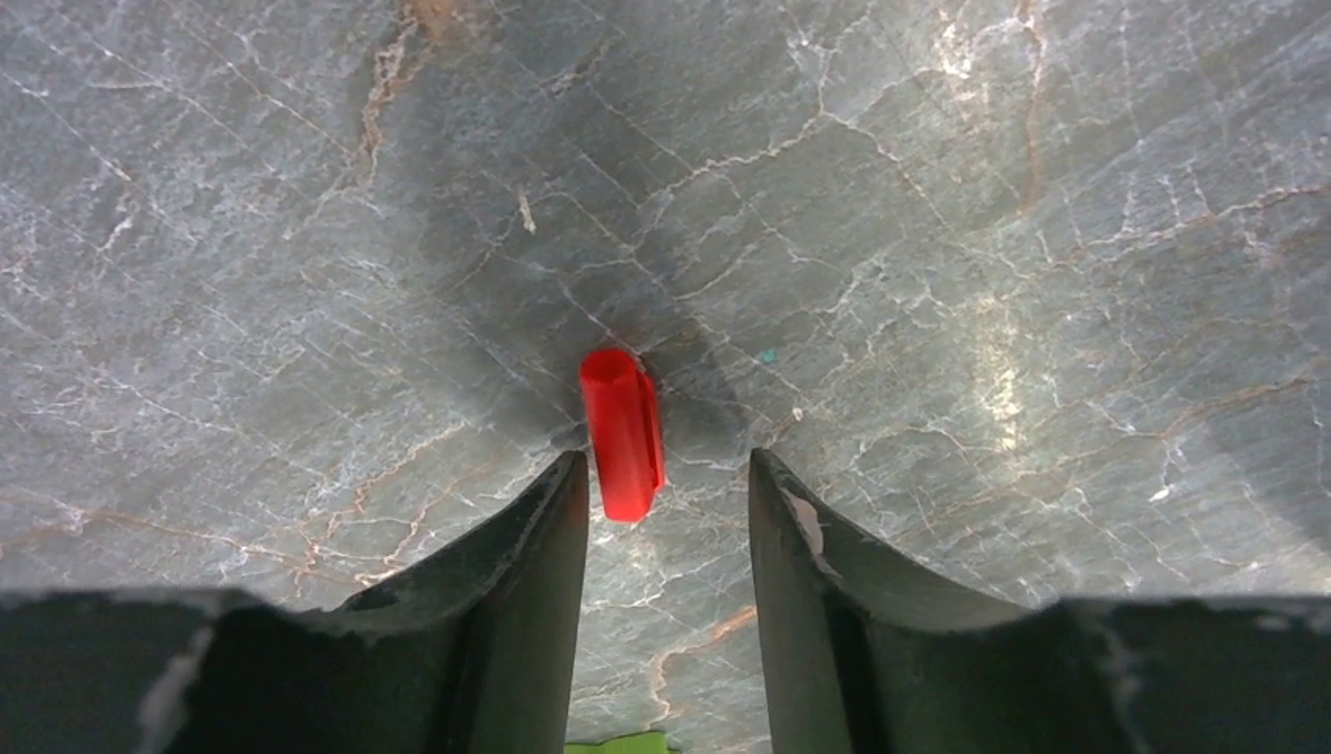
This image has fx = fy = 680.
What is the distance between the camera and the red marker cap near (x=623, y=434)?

13.9 centimeters.

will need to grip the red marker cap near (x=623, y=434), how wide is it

1.4 centimeters.

